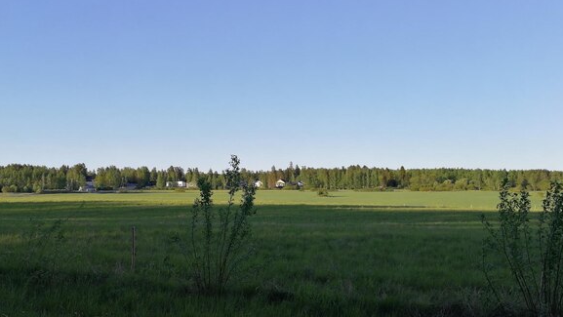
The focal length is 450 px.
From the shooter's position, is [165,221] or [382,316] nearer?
[382,316]

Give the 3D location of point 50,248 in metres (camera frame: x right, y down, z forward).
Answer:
(-6.73, 2.62, 13.25)

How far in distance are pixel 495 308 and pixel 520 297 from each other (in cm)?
65

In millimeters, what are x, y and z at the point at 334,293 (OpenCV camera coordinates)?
(903, 2309, 7719)

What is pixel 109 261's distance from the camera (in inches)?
483

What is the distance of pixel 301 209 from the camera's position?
203ft

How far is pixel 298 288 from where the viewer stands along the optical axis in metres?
8.09

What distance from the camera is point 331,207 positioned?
6767cm

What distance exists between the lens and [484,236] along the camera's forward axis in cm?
2302

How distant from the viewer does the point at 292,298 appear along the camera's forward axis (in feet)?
23.7

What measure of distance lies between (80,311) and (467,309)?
5538mm

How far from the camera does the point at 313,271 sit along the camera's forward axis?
11.4 m

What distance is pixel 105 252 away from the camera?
13973 mm

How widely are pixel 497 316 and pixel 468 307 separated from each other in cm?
41

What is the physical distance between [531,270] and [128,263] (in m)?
9.33

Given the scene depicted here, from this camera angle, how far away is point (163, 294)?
22.9ft

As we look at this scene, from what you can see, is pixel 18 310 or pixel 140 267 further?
pixel 140 267

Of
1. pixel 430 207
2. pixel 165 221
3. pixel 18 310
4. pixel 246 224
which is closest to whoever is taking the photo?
pixel 18 310

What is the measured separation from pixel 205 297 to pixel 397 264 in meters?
7.97

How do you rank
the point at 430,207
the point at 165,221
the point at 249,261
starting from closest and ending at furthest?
the point at 249,261
the point at 165,221
the point at 430,207

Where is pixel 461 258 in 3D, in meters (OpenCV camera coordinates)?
(5.99, 3.35, 14.97)

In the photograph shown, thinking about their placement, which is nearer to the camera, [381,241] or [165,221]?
[381,241]

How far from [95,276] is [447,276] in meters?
8.21
